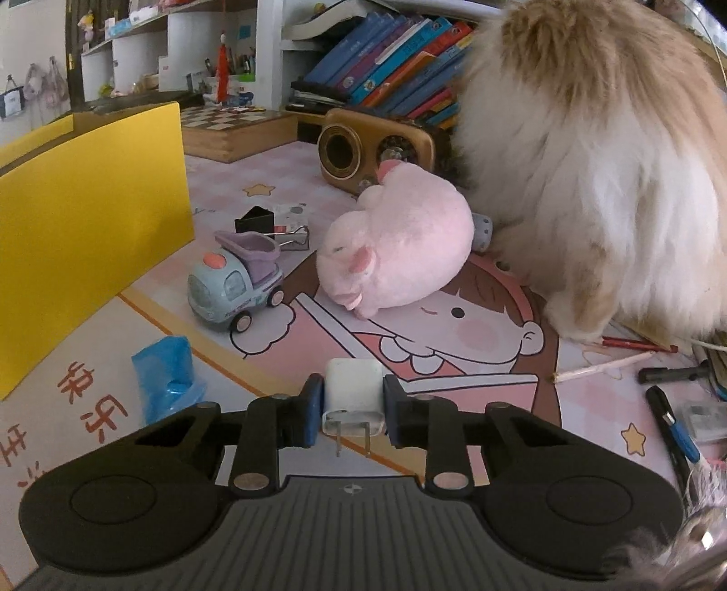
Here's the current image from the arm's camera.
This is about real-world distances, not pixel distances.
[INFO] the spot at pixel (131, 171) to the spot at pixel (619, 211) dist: 29.3 centimeters
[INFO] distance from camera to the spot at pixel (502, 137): 20.0 centimeters
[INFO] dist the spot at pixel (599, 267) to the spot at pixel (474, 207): 13.1 centimeters
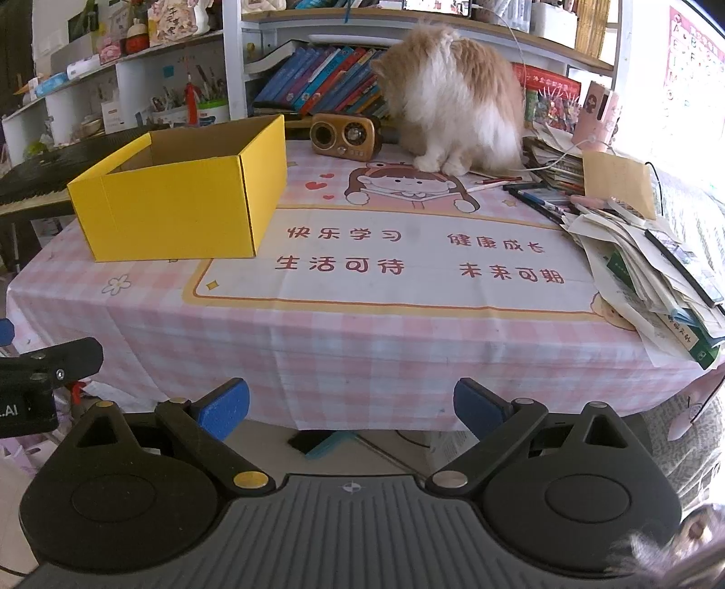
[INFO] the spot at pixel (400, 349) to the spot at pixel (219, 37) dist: 96.8 centimeters
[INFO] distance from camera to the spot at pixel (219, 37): 68.5 centimeters
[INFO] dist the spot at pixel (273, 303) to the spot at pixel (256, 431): 80.5 centimeters
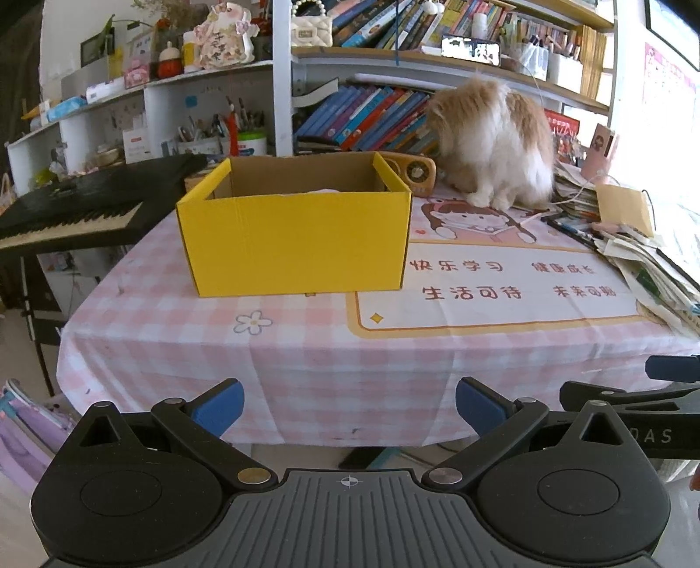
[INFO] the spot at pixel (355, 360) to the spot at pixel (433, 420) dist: 14.2 centimeters
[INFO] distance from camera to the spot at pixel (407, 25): 59.9 centimeters
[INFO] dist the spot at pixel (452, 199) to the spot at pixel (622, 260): 38.1 centimeters
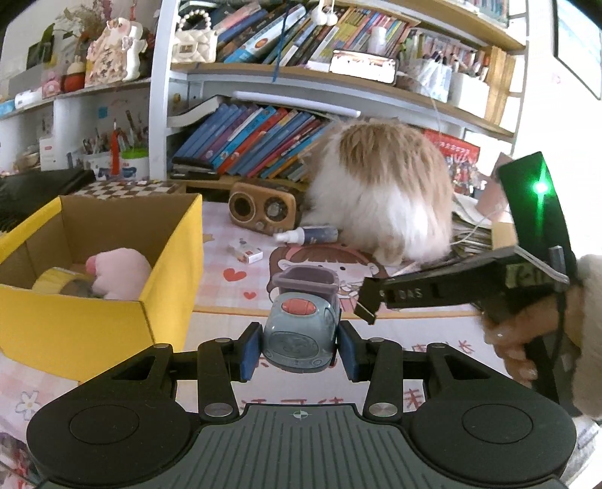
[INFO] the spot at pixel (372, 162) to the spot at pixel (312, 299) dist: 33.5 centimeters
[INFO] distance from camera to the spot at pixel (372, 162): 40.1 centimeters
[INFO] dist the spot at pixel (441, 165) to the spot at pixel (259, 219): 33.7 centimeters
